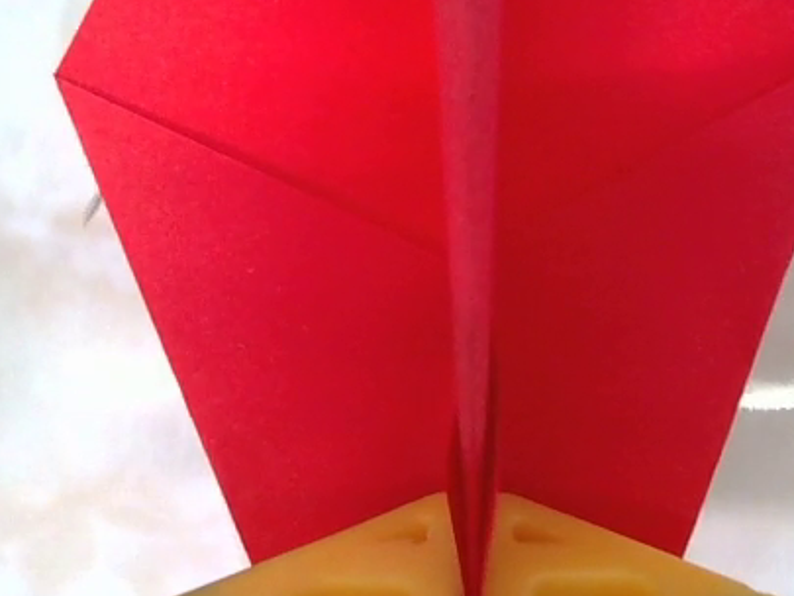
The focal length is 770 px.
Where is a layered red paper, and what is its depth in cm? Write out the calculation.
Pixel: (416, 116)
Endpoints: (86, 16), (782, 270)
Span in the image = √((782 - 86)² + (270 - 16)²) = 741 px
Real span ≈ 9.5 cm
Distance from the camera = focal length · real span / span in the image = 770 · 9.5 / 741 = 9.9 cm
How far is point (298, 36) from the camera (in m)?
0.095
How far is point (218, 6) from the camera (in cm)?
9.5
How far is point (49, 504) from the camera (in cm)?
14.3
